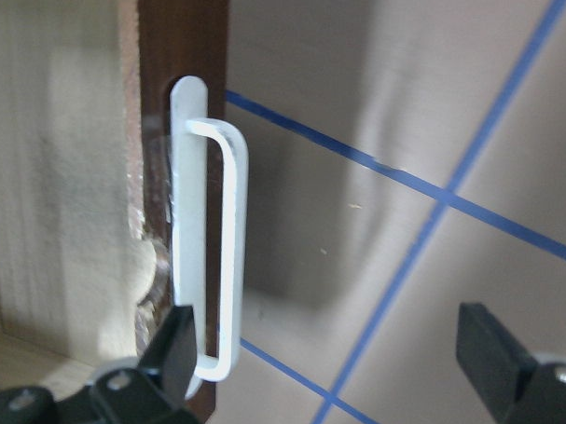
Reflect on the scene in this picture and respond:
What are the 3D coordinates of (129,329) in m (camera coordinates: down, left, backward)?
(0.091, 0.118, -0.340)

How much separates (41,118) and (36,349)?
21.1cm

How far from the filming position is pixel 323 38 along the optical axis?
33.7 cm

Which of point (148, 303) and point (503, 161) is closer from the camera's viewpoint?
point (148, 303)

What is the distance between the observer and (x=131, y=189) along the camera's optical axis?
208 mm

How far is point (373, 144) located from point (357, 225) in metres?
0.07

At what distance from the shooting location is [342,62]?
0.34 m

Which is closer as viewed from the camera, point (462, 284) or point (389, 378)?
point (462, 284)

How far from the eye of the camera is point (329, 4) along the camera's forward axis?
32.8cm

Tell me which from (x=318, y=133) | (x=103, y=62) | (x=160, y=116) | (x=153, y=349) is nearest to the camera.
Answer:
(x=153, y=349)

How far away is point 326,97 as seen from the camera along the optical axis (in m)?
0.35

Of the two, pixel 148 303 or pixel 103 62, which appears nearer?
pixel 148 303

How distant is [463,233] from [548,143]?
0.09 m

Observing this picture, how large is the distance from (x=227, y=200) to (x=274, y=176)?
16.8 centimetres

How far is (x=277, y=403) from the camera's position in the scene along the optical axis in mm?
468

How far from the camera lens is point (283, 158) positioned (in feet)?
1.25

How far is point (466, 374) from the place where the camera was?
136mm

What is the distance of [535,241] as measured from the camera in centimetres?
31.4

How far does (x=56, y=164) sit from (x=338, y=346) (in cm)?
28.7

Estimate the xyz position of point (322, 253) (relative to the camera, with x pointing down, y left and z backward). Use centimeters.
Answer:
(3.8, -3.5, -39.2)

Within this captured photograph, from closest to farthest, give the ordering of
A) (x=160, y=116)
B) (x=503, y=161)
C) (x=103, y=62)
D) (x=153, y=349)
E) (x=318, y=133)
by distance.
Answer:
(x=153, y=349), (x=160, y=116), (x=103, y=62), (x=503, y=161), (x=318, y=133)

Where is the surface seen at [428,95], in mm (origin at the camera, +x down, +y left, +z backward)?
(-86, -107, -316)

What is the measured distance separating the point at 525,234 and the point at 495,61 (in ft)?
0.41
